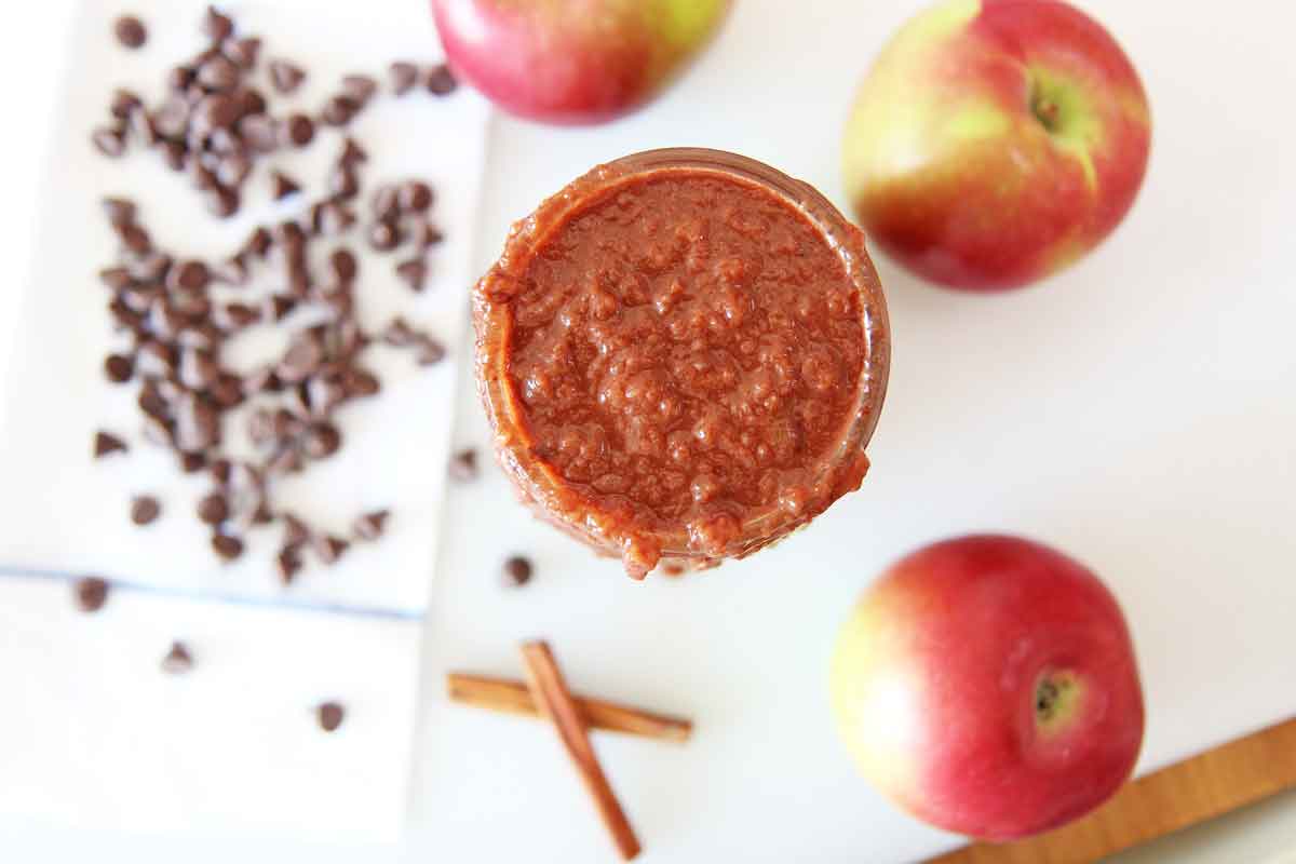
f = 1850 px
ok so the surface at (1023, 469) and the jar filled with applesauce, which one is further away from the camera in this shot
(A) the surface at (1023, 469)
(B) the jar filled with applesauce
(A)
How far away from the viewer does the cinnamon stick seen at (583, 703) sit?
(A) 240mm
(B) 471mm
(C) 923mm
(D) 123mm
(B)
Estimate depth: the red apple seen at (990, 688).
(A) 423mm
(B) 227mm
(A)
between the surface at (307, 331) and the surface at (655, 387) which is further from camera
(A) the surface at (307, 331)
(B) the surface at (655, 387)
(A)
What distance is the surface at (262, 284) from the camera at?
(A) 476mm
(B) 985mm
(A)
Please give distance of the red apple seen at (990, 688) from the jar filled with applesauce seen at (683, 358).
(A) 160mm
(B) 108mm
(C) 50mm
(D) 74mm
(B)
